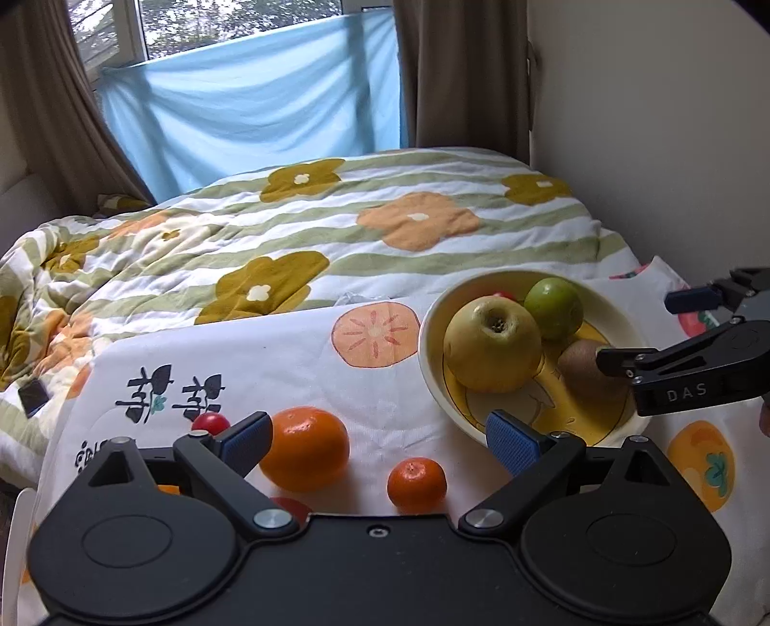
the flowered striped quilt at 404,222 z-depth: 0.809 m
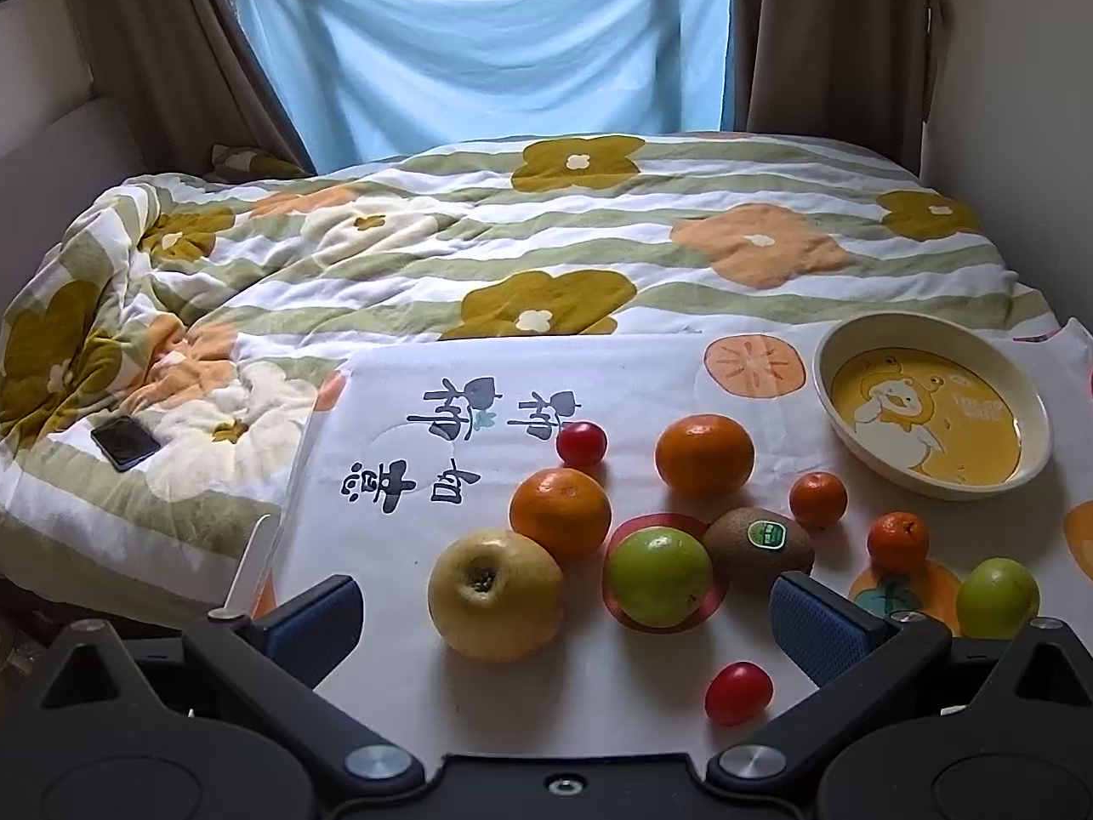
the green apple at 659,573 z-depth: 0.314 m
